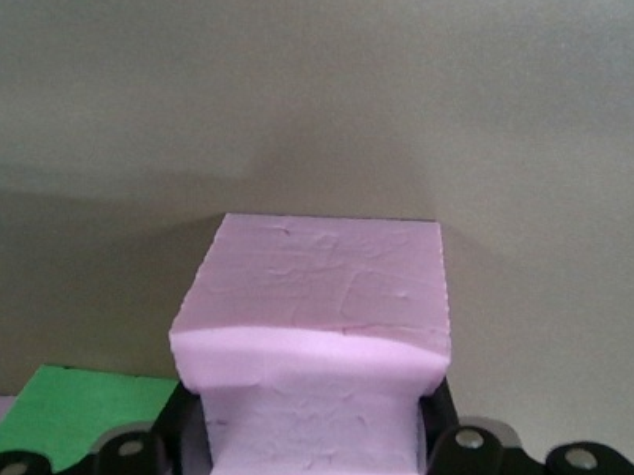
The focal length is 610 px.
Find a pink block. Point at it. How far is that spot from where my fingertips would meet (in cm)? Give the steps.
Where the fingertips would meet: pixel (315, 385), depth ≈ 16.4 cm
Pink block: pixel (311, 330), depth ≈ 12.6 cm
Forward = object depth - fingertip depth = 12.6 - 16.4 = -3.8 cm
Right of the fingertips ≈ 0.2 cm
Down from the fingertips ≈ -2.5 cm
Straight-line distance = √(forward² + right² + down²) = √((-3.8)² + 0.2² + (-2.5)²) = 4.6 cm
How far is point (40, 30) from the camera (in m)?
0.165
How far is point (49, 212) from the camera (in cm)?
18.3
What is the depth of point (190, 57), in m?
0.167
